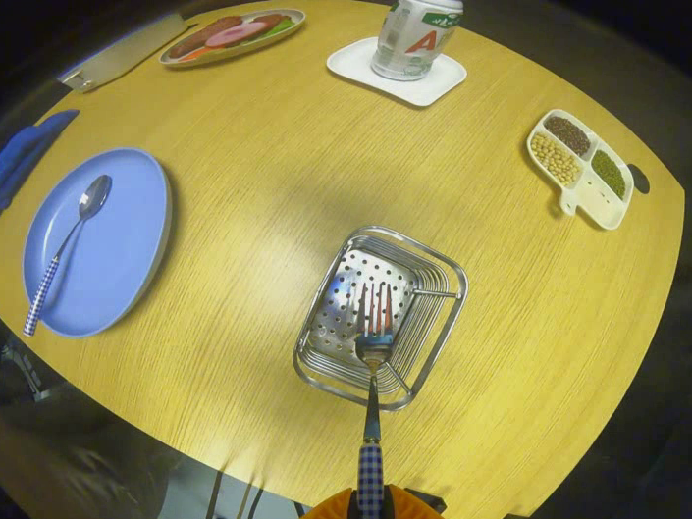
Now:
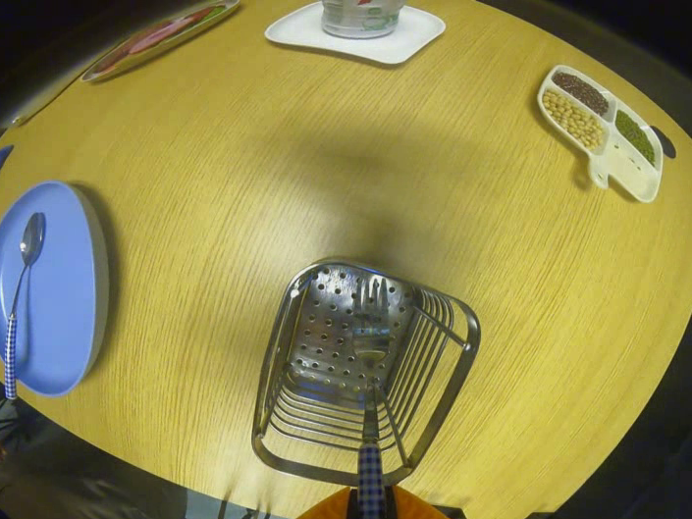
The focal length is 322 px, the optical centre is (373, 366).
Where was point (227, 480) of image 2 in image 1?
[226, 447]
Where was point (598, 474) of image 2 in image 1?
[571, 478]
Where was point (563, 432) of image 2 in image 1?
[537, 426]
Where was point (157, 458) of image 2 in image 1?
[158, 416]
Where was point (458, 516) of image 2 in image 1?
[439, 505]
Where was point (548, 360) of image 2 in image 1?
[521, 354]
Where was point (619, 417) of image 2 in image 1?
[589, 419]
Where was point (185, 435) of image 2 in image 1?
[196, 392]
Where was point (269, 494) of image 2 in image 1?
[265, 467]
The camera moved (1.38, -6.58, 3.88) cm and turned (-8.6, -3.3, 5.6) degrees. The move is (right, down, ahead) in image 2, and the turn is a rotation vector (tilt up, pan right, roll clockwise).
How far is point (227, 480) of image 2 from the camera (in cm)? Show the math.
Match in image 1: (226, 447)
Lens distortion: too large to triangulate
Depth: about 26.3 cm
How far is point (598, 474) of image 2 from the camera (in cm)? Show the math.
Match in image 1: (571, 478)
Lens distortion: too large to triangulate
Depth: about 31.9 cm
